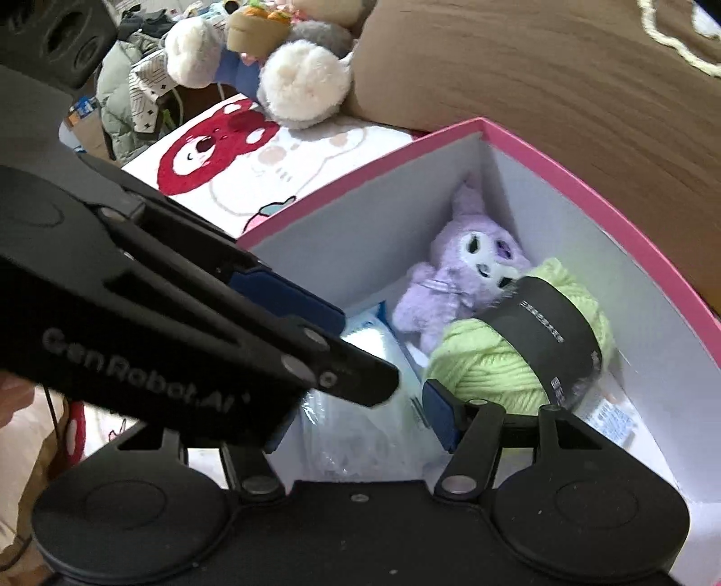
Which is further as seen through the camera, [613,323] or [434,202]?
[434,202]

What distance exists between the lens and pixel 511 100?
21.4 cm

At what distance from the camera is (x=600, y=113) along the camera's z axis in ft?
0.53

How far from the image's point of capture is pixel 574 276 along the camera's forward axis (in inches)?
6.46

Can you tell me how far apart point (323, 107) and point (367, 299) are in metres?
0.28

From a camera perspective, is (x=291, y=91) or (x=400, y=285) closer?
(x=400, y=285)

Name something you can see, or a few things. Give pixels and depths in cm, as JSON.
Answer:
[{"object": "yarn", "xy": [496, 365], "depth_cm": 14.3}, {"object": "translucent plastic pack", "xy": [361, 433], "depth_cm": 17.4}, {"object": "large plush rabbit", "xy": [293, 77], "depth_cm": 33.0}]

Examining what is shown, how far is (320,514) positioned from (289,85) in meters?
0.43

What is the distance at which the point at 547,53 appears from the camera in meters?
0.17

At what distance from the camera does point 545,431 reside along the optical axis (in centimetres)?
7.4

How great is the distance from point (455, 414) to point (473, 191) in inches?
6.54

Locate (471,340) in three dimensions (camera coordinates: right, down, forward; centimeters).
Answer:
(5.4, 1.3, 15.3)

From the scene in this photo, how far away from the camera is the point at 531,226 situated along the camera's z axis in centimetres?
18.7

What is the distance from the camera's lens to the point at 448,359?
0.16 m

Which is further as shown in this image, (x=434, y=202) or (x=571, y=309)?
(x=434, y=202)

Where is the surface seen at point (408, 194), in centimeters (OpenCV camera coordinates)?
(3.2, -7.3, 19.7)

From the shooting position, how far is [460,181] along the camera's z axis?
20.3 centimetres

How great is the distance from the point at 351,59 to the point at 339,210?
307mm
